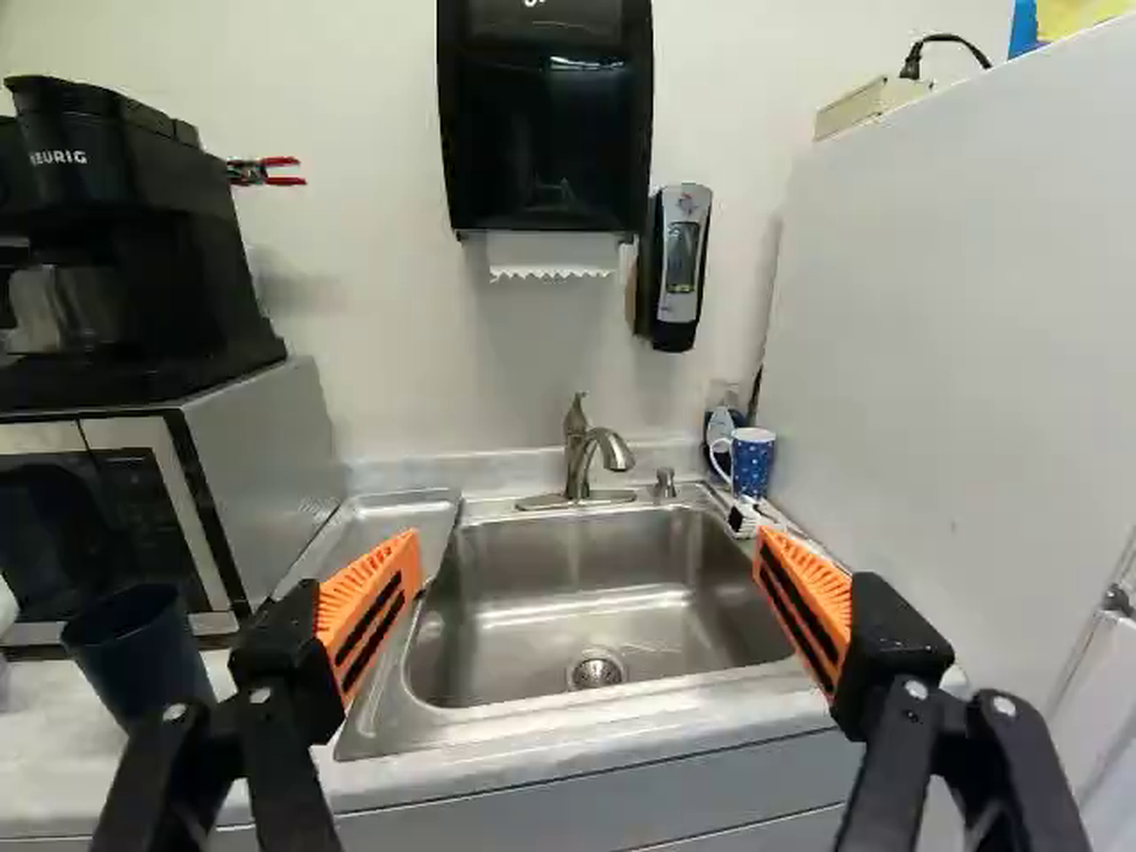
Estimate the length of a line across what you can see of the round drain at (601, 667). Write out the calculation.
Actual span ≈ 9.7 cm
Endpoints: (569, 672), (622, 665)
Span in the image = √((622 − 569)² + (672 − 665)²) = 53 px
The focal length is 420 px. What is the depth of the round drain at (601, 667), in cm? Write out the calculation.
Distance from the camera = focal length × actual span / span in the image = 420 × 9.7 / 53 = 76.9 cm
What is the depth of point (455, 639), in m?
0.720
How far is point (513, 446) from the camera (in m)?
0.962
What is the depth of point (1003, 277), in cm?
43.8
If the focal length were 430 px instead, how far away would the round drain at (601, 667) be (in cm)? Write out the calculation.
Distance from the camera = focal length × actual span / span in the image = 430 × 9.7 / 53 = 78.7 cm
